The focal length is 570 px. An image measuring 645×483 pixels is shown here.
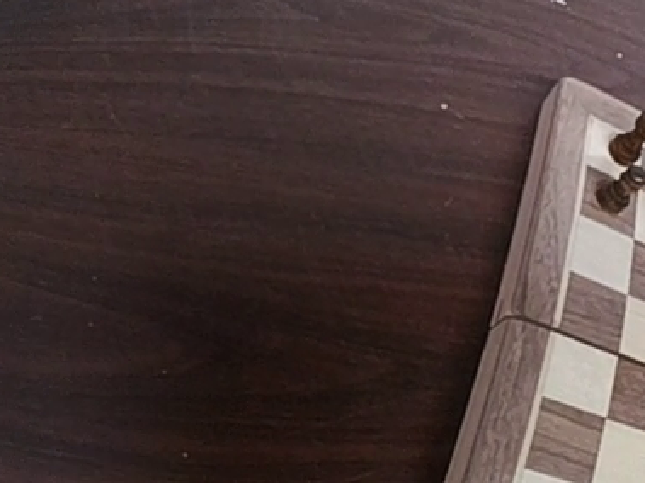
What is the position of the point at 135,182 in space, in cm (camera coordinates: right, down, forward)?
(-8.6, -2.7, 25.3)

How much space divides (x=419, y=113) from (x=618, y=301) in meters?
0.14

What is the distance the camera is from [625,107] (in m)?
0.27

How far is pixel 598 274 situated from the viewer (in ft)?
0.75

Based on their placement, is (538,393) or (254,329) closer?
(538,393)

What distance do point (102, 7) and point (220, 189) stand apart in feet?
0.47

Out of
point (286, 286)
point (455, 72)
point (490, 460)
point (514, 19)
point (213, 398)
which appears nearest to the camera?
point (490, 460)

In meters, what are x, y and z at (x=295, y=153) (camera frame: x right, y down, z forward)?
(-0.013, -0.041, 0.267)

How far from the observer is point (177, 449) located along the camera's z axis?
0.684ft

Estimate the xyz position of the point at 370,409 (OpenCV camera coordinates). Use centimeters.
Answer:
(1.8, 6.7, 22.3)

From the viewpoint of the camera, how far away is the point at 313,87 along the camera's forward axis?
11.20 inches

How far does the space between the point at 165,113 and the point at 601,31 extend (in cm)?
28.0

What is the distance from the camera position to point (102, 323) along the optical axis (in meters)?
0.23

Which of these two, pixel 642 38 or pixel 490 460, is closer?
pixel 490 460

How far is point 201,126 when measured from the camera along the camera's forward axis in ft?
0.88

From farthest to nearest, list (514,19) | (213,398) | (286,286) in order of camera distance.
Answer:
1. (514,19)
2. (286,286)
3. (213,398)

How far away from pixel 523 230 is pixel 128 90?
0.20 metres

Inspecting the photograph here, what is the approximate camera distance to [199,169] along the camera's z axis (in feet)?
0.85

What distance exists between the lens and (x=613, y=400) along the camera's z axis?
0.676 ft

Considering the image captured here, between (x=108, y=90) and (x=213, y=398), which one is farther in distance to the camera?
(x=108, y=90)

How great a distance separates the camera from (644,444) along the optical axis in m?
0.20

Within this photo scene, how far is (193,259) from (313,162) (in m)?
0.07

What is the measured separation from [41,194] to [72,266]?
0.133ft
